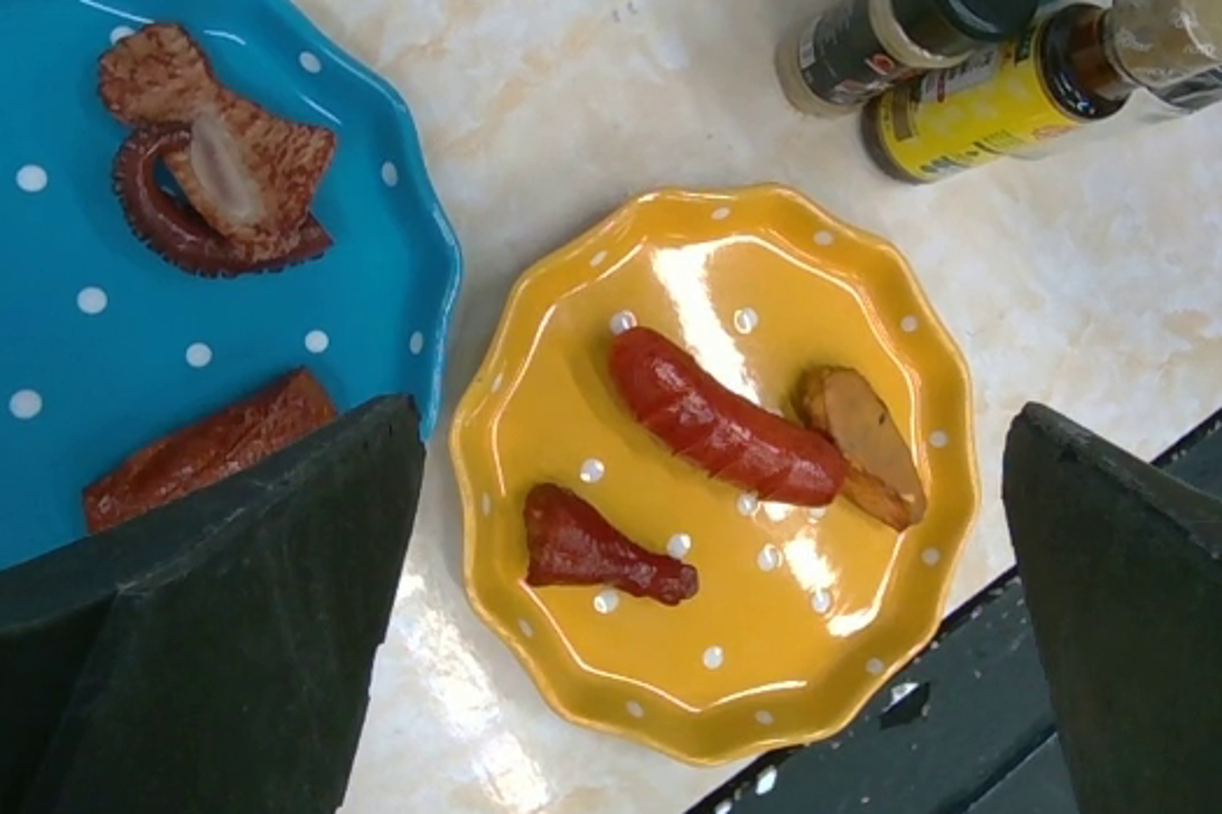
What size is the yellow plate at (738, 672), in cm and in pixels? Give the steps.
Actual span ≈ 19.3 cm
Opposite edges: (685, 191), (747, 754)
Apparent span = √((747 − 685)² + (754 − 191)²) = 566 px
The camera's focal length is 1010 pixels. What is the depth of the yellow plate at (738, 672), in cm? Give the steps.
Distance = focal length × actual span / apparent span = 1010 × 19.3 / 566 = 34.4 cm
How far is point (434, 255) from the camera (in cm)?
31.5
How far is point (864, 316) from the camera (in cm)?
38.4
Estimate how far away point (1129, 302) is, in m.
0.447
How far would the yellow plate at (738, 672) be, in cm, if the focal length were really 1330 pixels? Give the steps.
Distance = focal length × actual span / apparent span = 1330 × 19.3 / 566 = 45.4 cm
